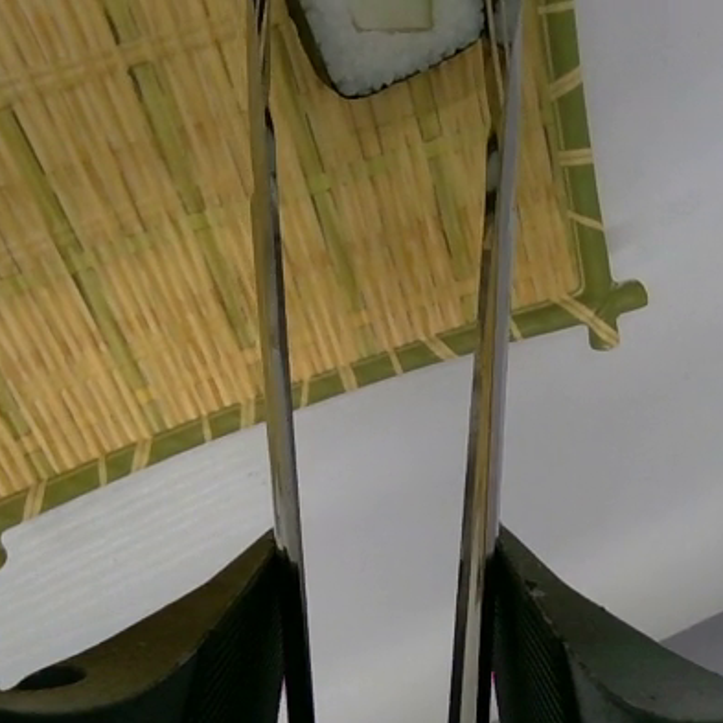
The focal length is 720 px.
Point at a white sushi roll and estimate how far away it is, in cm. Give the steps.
Pixel: (372, 39)
Opposite edges: (315, 45), (466, 45)
Apparent size = 466 - 315 = 151 px
Real size ≈ 3.6 cm
Depth = focal length * real size / apparent size = 720 * 3.6 / 151 = 17.2 cm
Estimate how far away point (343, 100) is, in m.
0.191
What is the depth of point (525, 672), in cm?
10.4
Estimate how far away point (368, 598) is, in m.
0.290
